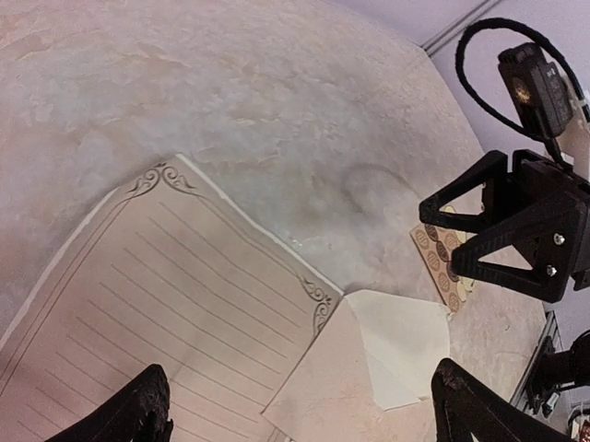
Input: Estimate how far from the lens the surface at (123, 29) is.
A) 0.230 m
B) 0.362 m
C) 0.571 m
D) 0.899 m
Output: A)
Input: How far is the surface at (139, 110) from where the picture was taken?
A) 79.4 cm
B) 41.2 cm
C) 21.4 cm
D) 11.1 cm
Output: C)
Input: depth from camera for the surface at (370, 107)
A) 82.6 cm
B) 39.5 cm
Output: B)
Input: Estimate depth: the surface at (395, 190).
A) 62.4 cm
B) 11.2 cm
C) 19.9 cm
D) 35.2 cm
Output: D)
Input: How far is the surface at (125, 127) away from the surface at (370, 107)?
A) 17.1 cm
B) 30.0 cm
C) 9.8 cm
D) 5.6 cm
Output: B)
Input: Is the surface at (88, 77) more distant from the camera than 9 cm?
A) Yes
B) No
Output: A)
